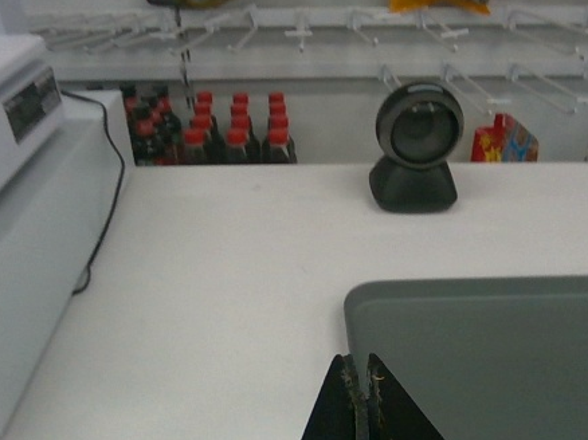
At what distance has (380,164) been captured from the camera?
622mm

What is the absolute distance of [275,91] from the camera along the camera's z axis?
111.2 cm

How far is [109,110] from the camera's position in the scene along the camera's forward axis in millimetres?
590

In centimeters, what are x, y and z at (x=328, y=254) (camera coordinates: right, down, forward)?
(3.4, 3.4, 53.8)

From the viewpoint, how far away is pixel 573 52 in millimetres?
1089

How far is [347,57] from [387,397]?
106.1cm

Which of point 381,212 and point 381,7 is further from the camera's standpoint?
point 381,7

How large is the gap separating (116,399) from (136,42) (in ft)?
2.729

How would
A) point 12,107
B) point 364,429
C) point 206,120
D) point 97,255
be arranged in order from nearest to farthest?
point 364,429, point 12,107, point 97,255, point 206,120

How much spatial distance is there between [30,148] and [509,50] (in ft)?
3.108

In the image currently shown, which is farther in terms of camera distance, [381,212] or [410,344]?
[381,212]

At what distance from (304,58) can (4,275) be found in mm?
833

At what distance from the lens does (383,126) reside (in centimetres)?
57.6

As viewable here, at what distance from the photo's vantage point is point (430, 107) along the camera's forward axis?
56.7 cm

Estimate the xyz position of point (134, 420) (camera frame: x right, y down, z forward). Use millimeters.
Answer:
(-109, 138, 366)

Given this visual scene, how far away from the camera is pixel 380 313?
0.453m

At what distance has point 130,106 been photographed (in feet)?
3.381

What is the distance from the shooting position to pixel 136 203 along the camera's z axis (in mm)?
632

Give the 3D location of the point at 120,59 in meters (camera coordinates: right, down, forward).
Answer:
(-0.337, -0.311, 1.078)

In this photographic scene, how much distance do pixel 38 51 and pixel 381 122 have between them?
1.074 ft

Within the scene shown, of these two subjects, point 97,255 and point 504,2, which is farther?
point 504,2

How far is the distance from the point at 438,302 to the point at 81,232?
1.067ft

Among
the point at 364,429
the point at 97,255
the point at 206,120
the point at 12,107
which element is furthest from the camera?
the point at 206,120
